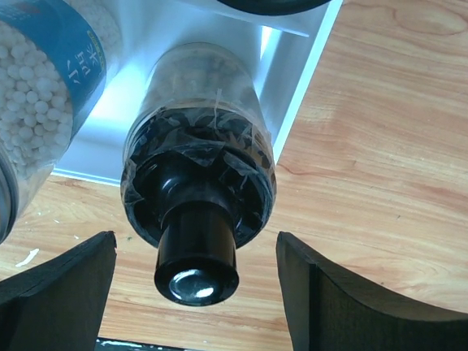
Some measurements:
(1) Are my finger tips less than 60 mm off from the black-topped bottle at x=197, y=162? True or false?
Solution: True.
